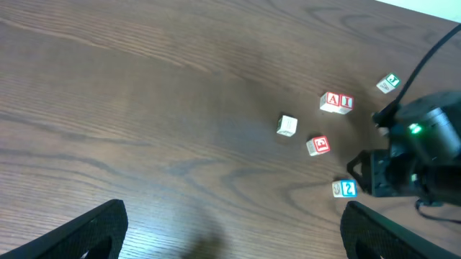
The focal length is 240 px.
Which way the block at (287, 121) moves to reach the cube at (390, 82), left or right in the image: right.
The vertical direction in the picture that takes the cube at (390, 82) to the block at (287, 121) is down.
